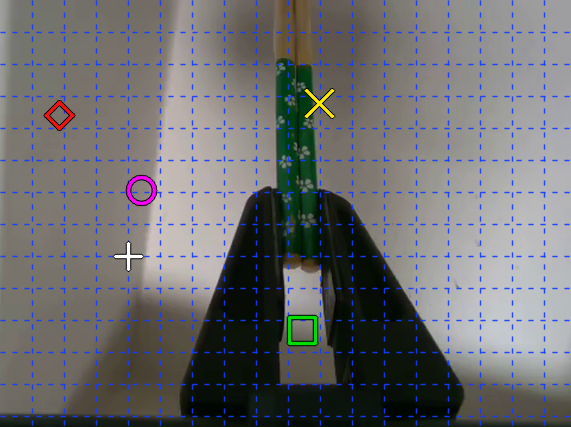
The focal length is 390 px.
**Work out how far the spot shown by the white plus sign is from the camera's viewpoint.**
About 25.7 cm.

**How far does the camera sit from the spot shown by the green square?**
About 26.2 cm.

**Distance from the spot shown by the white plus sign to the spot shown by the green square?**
About 12.6 cm.

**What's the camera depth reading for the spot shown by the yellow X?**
About 25.3 cm.

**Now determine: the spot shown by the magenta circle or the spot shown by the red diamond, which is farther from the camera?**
The spot shown by the magenta circle.

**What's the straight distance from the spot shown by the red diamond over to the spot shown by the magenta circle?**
About 9.4 cm.

